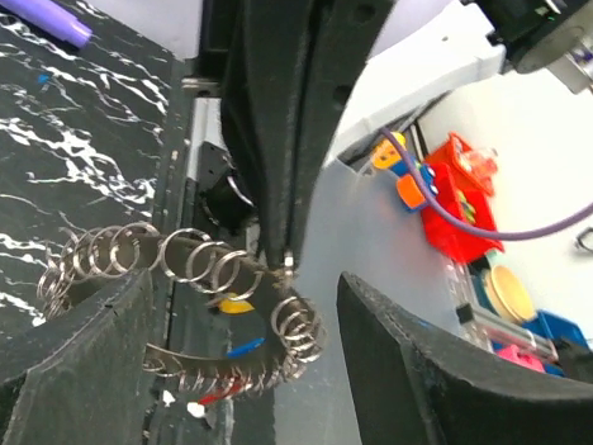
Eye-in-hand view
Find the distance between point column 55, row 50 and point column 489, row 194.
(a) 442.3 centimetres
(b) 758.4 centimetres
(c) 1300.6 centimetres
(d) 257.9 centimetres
(d) 257.9 centimetres
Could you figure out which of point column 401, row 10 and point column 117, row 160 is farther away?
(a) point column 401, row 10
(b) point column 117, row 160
(a) point column 401, row 10
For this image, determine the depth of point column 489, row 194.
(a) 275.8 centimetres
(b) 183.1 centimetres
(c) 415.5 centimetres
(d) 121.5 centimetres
(a) 275.8 centimetres
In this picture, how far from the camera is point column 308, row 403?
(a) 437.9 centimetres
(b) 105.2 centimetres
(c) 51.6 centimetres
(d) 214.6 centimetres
(c) 51.6 centimetres
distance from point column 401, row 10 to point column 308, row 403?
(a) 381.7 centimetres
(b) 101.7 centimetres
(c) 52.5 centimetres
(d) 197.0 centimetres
(c) 52.5 centimetres
